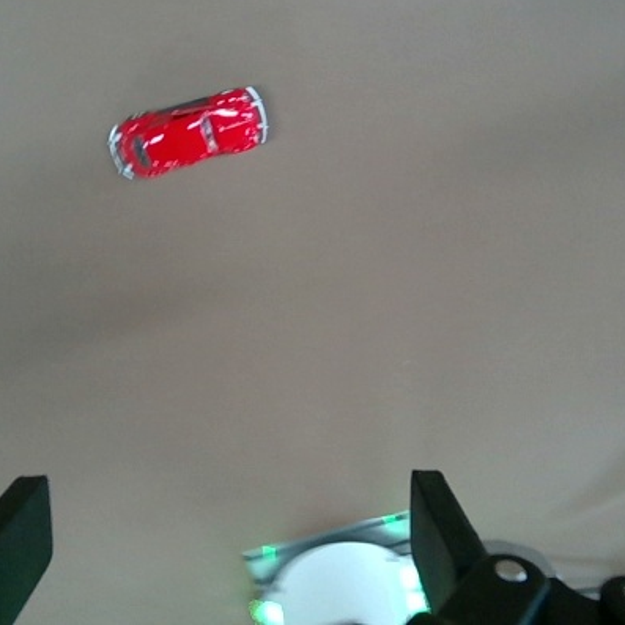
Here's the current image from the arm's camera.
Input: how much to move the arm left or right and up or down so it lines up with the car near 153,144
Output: Left: 7.6 cm, up: 11.7 cm.
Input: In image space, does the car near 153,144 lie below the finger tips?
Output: No.
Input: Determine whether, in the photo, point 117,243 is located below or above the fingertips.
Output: Above.
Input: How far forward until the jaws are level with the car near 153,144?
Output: About 28.7 cm.
